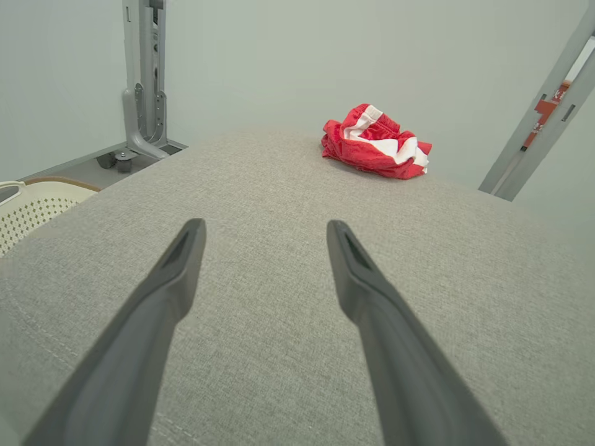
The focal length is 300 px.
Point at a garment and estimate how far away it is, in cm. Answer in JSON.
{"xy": [374, 142], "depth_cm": 39.6}
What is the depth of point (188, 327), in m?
0.205
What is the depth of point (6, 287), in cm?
22.7
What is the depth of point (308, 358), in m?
0.198
